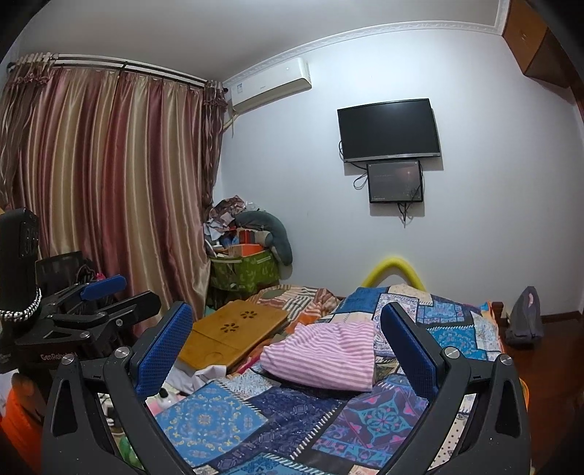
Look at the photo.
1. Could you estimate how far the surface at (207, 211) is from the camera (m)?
About 2.11 metres.
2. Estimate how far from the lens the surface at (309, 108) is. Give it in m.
Somewhere near 1.69 metres.
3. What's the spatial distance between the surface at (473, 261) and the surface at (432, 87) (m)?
approx 1.32 metres
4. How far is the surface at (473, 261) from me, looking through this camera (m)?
1.20 metres from the camera.
